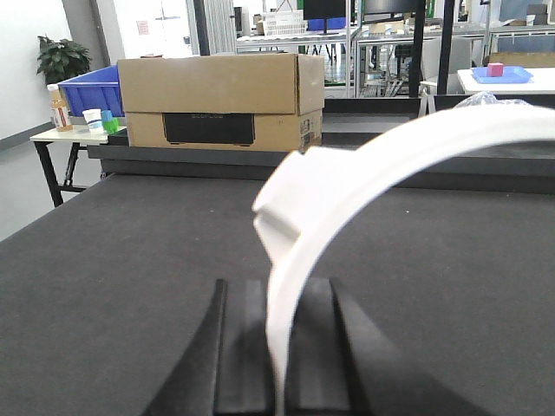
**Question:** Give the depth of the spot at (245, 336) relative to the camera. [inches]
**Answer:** Approx. 3.4 in

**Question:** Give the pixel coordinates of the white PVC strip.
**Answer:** (364, 173)

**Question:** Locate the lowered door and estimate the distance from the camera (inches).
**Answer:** This photo doesn't show any lowered door.

